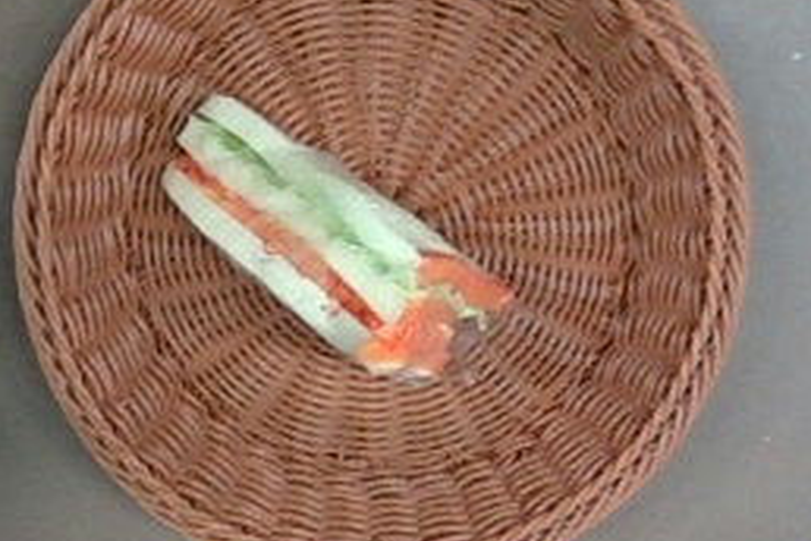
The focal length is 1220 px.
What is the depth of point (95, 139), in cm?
50.1
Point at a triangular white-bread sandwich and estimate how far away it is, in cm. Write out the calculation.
Location: (334, 237)
Opposite edges: (280, 300), (366, 187)
Size in pixels = √((366 − 280)² + (300 − 187)²) = 142 px
True size ≈ 5.2 cm
Depth = focal length × true size / size in pixels = 1220 × 5.2 / 142 = 44.7 cm
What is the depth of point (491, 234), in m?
0.524
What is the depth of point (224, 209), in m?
0.481
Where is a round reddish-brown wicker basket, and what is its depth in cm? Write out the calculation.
Location: (658, 363)
Opposite edges: (14, 224), (746, 224)
Size in pixels = 746 − 14 = 732 px
True size ≈ 29.3 cm
Depth = focal length × true size / size in pixels = 1220 × 29.3 / 732 = 48.8 cm
